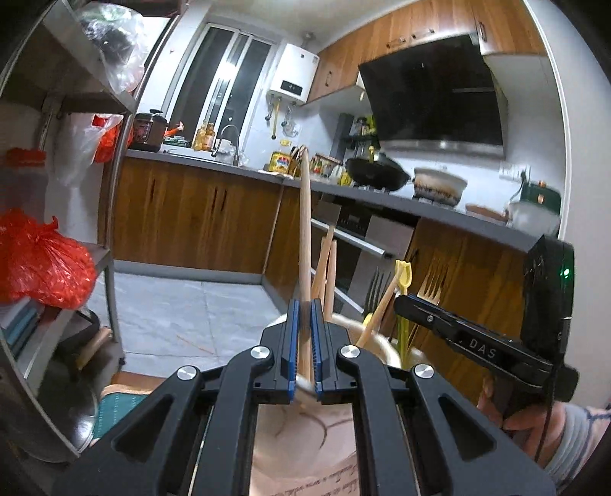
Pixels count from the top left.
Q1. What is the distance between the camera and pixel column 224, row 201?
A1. about 139cm

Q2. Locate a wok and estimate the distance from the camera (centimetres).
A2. column 376, row 174, 108cm

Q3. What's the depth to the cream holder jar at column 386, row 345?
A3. about 14cm

